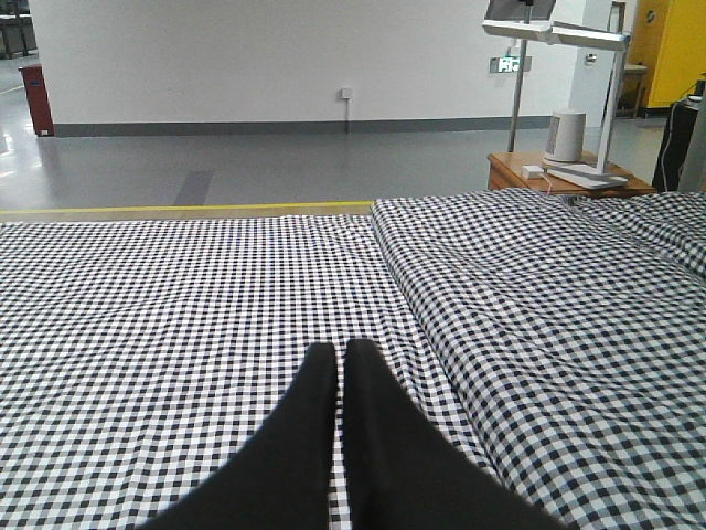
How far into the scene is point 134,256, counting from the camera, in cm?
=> About 125.3 centimeters.
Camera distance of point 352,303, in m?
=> About 1.051 meters.
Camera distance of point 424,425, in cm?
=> About 8.5 centimeters.
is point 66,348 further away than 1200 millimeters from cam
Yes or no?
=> No.
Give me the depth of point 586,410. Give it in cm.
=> About 65.7 centimeters.
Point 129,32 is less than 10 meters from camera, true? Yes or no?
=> Yes.
